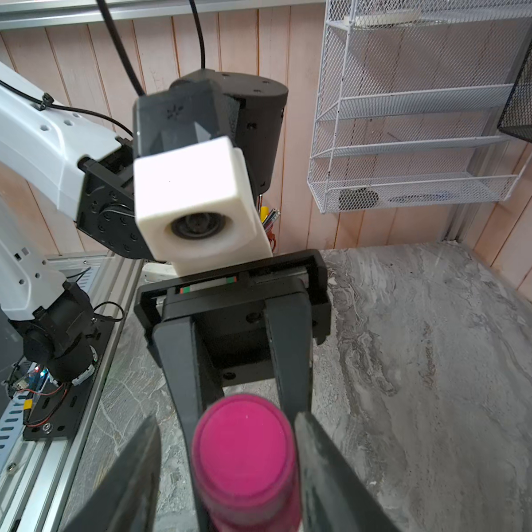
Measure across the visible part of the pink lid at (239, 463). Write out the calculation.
Actual size ≈ 3.0 cm
Opposite edges: (192, 466), (296, 461)
Apparent size = √((296 - 192)² + (466 - 461)²) = 104 px
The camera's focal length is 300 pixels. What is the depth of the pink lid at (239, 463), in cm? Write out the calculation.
Distance from the camera = focal length · actual size / apparent size = 300 · 3.0 / 104 = 8.7 cm
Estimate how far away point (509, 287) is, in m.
0.55
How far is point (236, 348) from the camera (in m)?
0.16
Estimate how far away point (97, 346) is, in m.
0.50
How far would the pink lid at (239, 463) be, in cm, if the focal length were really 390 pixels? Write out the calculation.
Distance from the camera = focal length · actual size / apparent size = 390 · 3.0 / 104 = 11.2 cm
